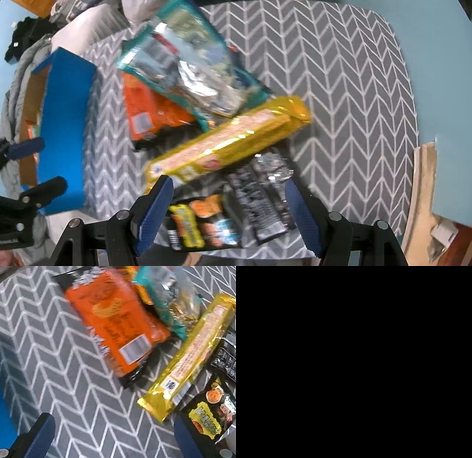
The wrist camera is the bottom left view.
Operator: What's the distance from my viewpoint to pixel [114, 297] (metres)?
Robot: 0.196 metres
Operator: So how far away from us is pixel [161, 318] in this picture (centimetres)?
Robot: 21.6 centimetres
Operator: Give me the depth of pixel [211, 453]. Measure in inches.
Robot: 2.7 inches
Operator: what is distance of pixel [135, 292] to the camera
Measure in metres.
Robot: 0.202 metres
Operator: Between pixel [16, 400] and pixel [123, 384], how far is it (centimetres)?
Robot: 15.2 centimetres
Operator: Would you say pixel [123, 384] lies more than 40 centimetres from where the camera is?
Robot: nope
